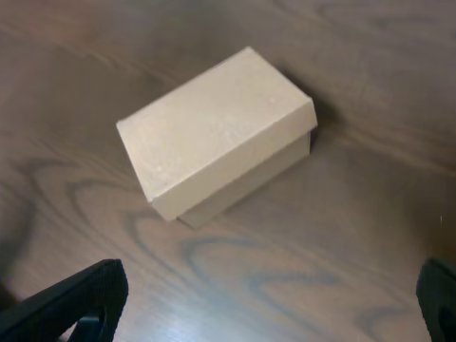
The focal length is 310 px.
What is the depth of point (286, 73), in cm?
50.4
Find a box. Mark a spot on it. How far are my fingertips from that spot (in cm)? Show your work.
Where the fingertips would meet: at (269, 282), depth ≈ 9.5 cm
Box: at (217, 137), depth ≈ 32.4 cm
Forward = object depth − fingertip depth = 32.4 − 9.5 = 22.9 cm
Right of the fingertips ≈ -5.5 cm
Down from the fingertips ≈ -6.9 cm
Distance = √(forward² + right² + down²) = √(22.9² + (-5.5)² + (-6.9)²) = 24.5 cm
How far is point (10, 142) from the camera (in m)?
0.504
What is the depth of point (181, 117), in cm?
35.0
